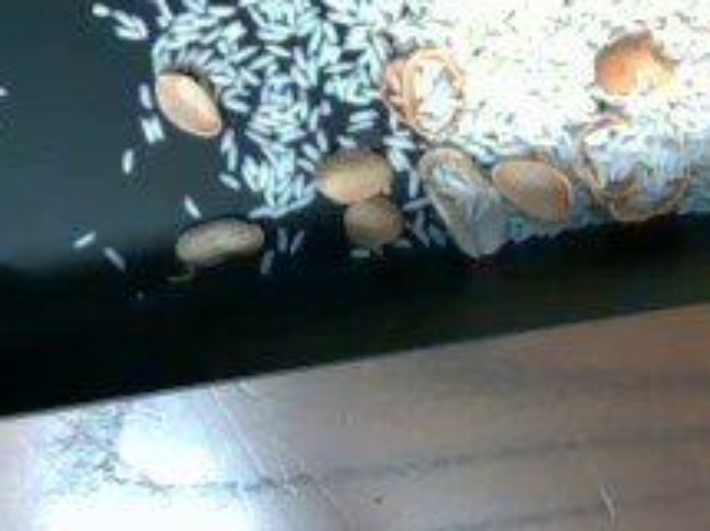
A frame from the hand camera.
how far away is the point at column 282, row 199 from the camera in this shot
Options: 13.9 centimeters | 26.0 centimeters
26.0 centimeters
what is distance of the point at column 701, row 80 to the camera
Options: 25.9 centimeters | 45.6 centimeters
25.9 centimeters
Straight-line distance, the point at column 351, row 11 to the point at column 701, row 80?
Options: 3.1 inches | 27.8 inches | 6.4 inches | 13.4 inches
3.1 inches
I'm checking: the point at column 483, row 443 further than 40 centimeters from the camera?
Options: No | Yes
No
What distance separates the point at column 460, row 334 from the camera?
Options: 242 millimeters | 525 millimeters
242 millimeters
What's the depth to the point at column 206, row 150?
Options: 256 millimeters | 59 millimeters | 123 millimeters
256 millimeters
